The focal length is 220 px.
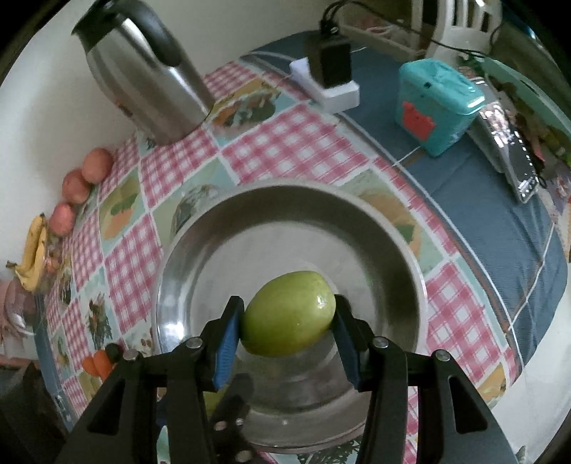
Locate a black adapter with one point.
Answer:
(329, 77)

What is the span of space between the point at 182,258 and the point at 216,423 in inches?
5.87

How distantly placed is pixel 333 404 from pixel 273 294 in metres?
0.13

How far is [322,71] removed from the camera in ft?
0.59

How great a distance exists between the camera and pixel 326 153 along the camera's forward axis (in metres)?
0.21

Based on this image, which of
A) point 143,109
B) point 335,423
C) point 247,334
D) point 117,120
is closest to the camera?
point 247,334

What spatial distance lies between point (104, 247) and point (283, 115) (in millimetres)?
333

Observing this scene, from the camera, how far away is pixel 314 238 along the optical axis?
0.628ft

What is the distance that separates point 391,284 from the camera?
0.16 meters

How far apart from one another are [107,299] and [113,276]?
0.04 m

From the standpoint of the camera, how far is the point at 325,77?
0.19 meters

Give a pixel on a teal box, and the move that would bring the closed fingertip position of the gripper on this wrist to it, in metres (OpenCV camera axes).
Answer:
[437,104], offset (0.134, -0.161, -0.002)

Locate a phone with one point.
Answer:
[513,157]

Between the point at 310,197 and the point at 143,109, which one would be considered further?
the point at 143,109

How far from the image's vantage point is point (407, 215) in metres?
0.18

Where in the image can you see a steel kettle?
(150, 75)

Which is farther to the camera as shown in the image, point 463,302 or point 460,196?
point 460,196

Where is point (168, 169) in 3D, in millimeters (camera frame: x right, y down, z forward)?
(-163, -107, 263)

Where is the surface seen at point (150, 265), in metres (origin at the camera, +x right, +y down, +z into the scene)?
(-0.162, 0.024, 0.230)

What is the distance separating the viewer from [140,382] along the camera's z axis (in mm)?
51

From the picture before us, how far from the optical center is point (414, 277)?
0.14 meters
